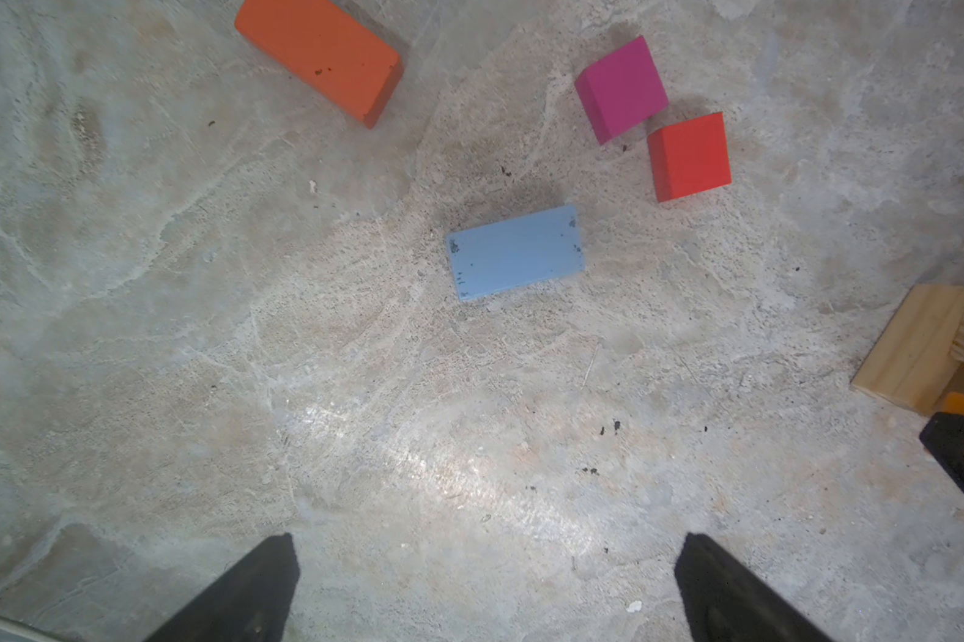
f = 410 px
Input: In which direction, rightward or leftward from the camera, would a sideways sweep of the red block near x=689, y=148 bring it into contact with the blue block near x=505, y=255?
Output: Leftward.
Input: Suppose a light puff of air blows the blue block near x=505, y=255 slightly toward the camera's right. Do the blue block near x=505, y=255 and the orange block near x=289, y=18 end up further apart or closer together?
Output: Further apart.
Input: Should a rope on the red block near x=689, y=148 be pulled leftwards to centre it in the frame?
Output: Yes.
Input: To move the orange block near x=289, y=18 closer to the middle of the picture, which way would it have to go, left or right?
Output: Right.
